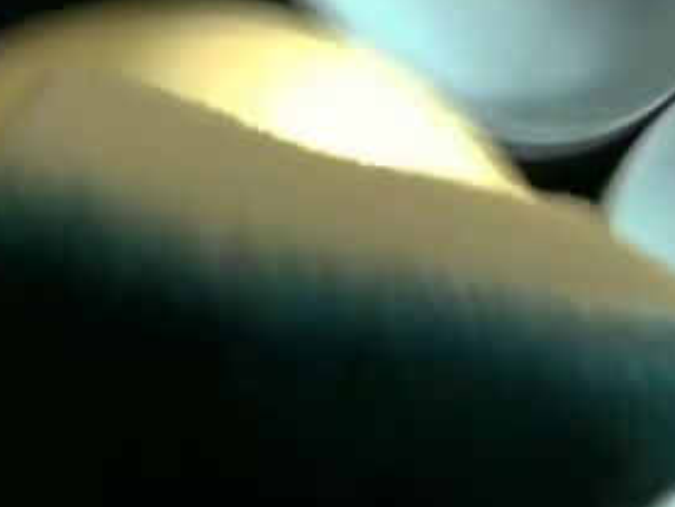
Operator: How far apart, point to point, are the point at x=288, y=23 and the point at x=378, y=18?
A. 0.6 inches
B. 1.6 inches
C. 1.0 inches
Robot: C. 1.0 inches
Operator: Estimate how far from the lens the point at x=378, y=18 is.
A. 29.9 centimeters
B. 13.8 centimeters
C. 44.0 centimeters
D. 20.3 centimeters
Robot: D. 20.3 centimeters
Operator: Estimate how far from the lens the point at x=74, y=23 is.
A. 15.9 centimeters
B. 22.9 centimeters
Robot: A. 15.9 centimeters
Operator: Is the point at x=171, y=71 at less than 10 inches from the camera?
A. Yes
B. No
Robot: A. Yes
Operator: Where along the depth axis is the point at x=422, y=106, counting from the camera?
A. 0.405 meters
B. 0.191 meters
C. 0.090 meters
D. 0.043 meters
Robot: B. 0.191 meters
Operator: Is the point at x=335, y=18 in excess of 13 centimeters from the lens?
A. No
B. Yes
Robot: B. Yes
